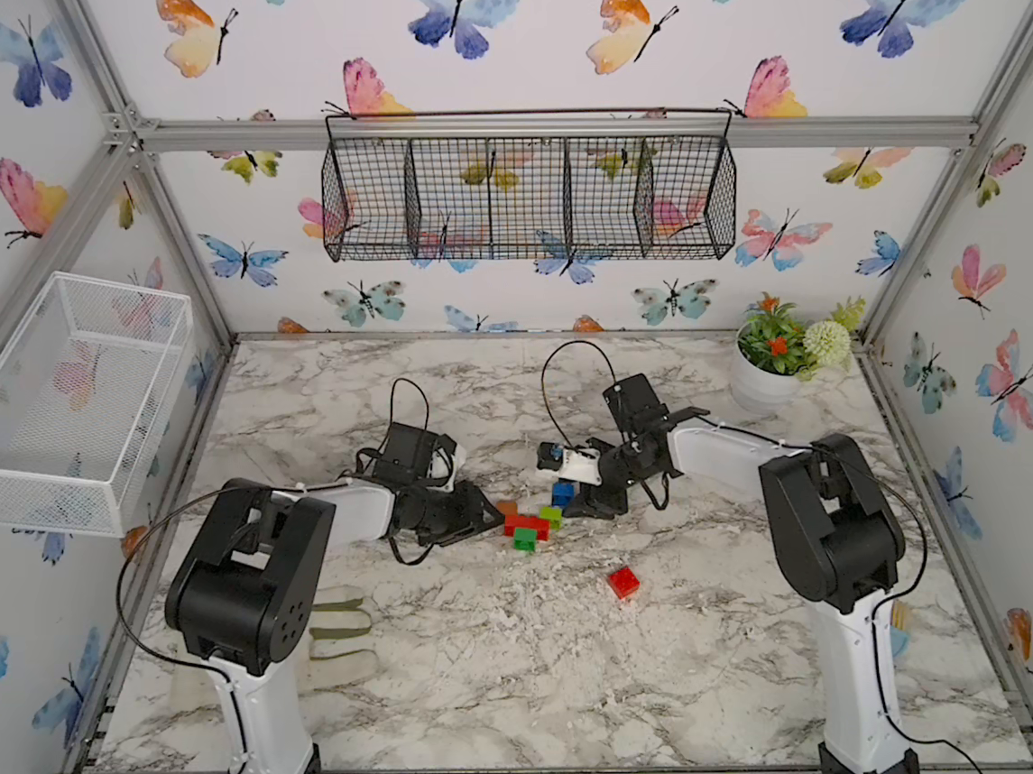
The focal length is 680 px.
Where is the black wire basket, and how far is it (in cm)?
(426, 185), 100.2 cm
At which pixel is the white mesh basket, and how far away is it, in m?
(77, 404), 0.880 m
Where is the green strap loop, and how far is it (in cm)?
(333, 631), 89.0 cm
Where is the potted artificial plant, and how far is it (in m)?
(778, 353), 1.008 m
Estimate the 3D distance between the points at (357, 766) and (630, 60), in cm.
94.8
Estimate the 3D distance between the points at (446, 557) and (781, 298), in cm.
62.9
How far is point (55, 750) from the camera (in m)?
0.841
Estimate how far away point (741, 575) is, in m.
0.943
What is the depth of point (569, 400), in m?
1.146
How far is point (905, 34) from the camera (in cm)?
87.7
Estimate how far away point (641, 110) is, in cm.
95.2
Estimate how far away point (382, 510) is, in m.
0.717
